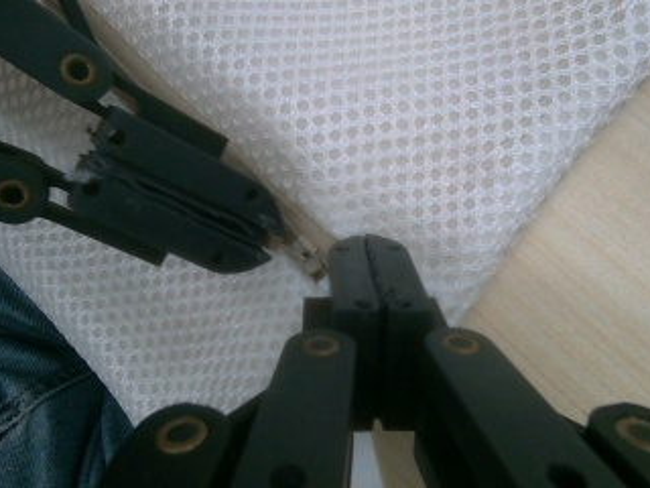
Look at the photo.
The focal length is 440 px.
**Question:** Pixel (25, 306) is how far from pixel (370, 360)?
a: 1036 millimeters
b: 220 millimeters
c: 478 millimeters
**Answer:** b

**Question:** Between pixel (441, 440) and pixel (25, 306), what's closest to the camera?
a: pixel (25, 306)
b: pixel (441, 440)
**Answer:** b

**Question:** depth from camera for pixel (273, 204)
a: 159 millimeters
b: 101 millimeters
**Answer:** b

